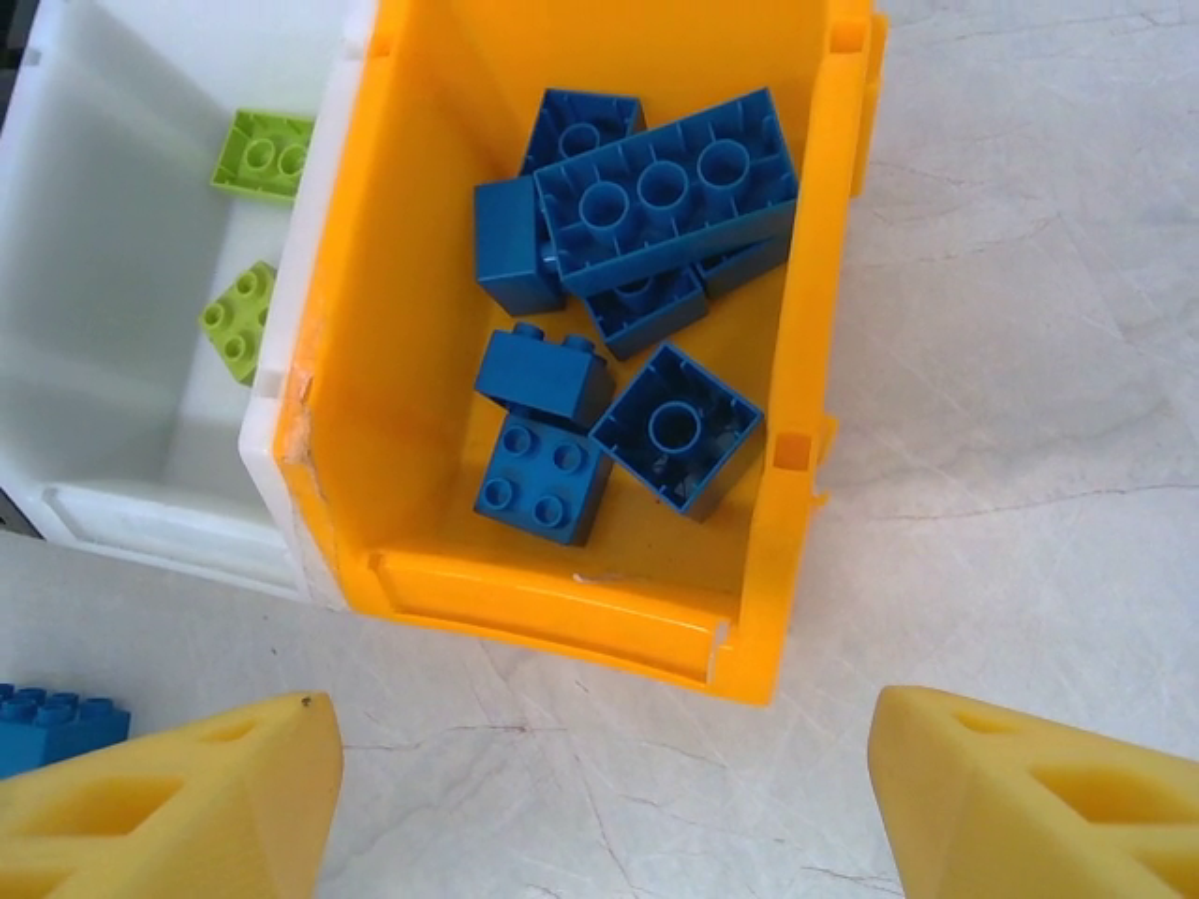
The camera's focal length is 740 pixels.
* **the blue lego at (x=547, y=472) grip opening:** 3.4 cm.
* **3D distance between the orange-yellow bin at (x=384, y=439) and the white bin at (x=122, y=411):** 11.5 cm.
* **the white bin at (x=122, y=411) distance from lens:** 25.1 cm.
